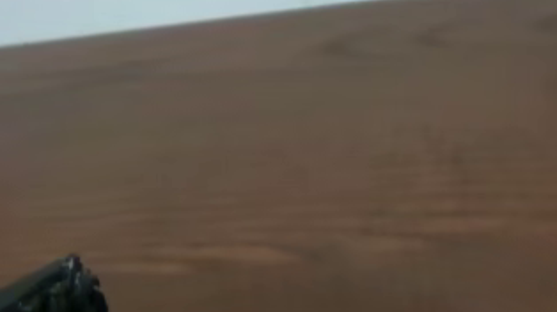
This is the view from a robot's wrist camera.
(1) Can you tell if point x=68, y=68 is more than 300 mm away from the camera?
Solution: yes
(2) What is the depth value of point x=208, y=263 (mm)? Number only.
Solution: 341
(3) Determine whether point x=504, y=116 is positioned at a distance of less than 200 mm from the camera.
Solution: no
